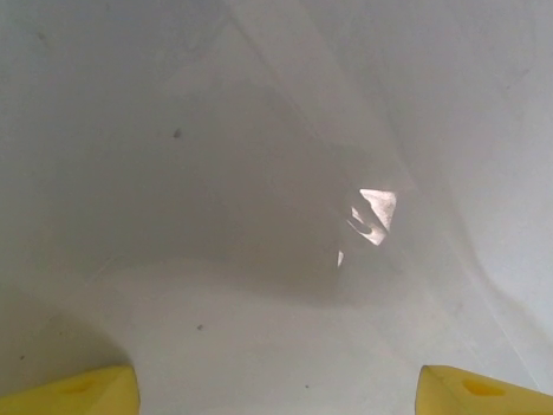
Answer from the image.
> Let me know the depth of point (11, 78).
6.5 centimeters
> Let me know the depth of point (297, 116).
8.2 centimeters
> Let me know the depth of point (157, 153).
7.6 centimeters
> Let me know the depth of point (163, 402).
9.8 centimeters
> Let me know the depth of point (483, 285).
11.6 centimeters
> Let me know the depth of point (442, 313).
11.6 centimeters
> Are the camera and point (221, 137) separated by more than 3 centimeters? Reply YES or NO.
YES
> Next, the distance between point (221, 137) and point (157, 153).
1.1 centimeters
